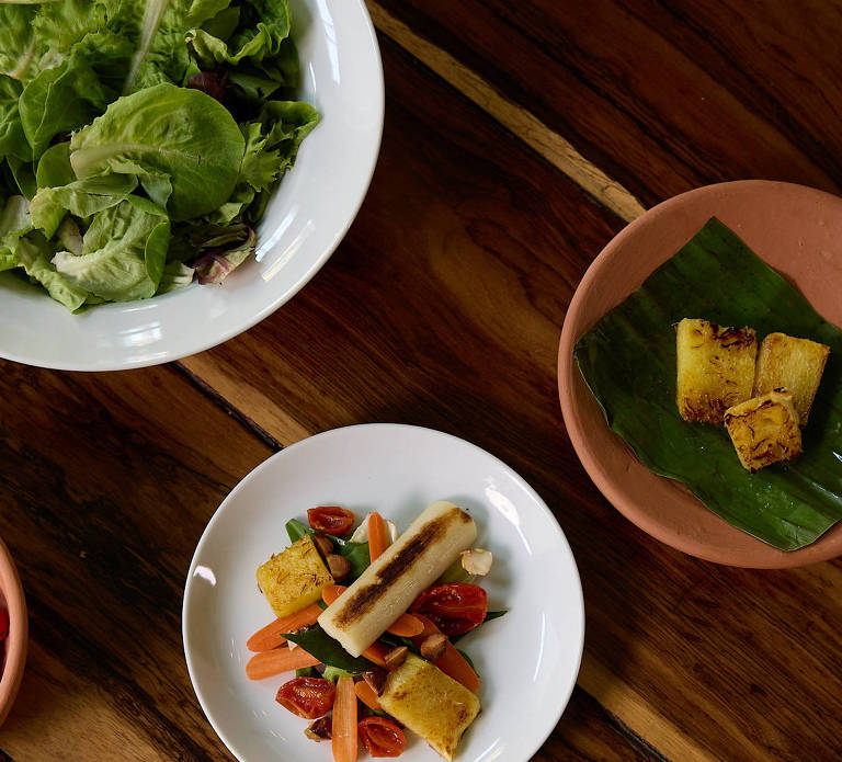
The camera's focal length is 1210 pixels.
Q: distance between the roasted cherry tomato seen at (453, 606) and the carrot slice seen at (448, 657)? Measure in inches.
It's about 1.0 inches.
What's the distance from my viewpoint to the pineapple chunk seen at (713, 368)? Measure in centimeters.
It's about 58.9 centimeters away.
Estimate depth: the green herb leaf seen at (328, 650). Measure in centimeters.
About 60.2 centimeters from the camera.
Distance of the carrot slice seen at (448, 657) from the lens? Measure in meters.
I'd estimate 0.610 meters.
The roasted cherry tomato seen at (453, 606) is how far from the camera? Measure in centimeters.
Somewhere near 60.9 centimeters.
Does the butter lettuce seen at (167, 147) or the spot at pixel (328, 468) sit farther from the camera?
The spot at pixel (328, 468) is more distant.
